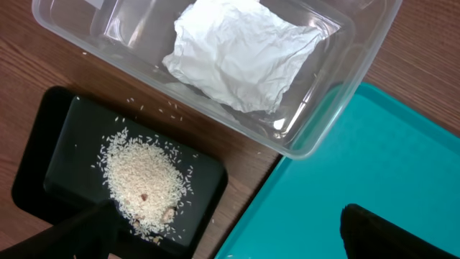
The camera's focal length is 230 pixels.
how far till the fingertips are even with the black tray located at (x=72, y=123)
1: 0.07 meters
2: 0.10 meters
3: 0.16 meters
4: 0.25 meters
4
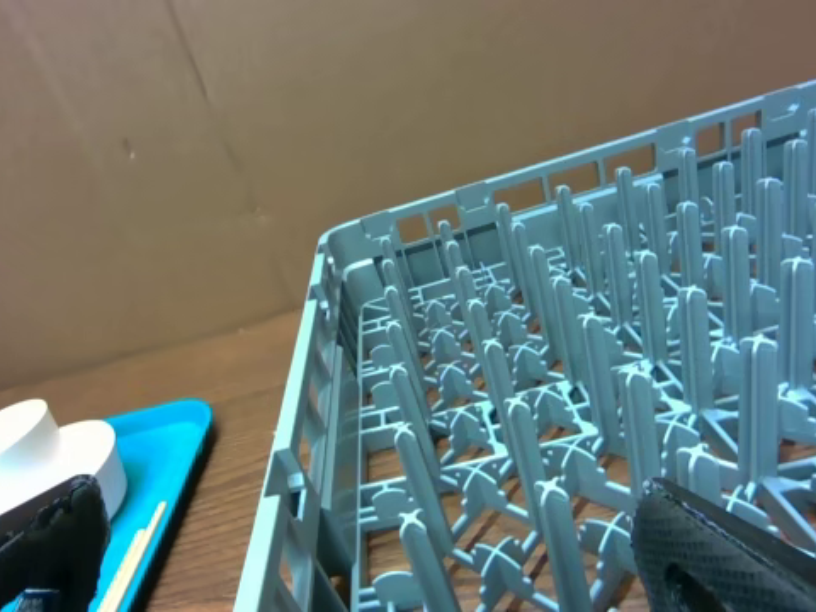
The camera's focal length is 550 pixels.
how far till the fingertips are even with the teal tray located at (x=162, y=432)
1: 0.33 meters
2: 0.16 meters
1
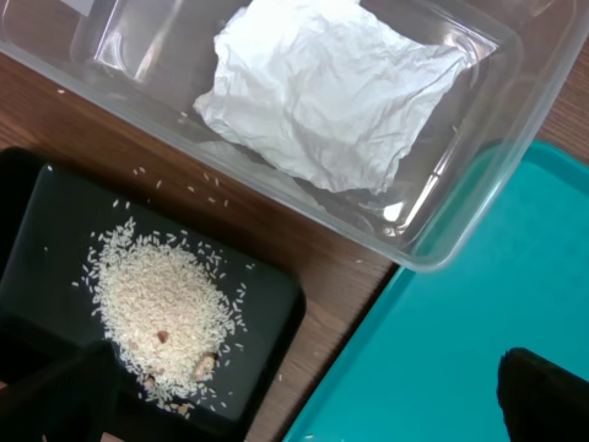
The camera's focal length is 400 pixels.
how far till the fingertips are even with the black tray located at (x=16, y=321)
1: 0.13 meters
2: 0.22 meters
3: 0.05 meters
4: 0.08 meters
2
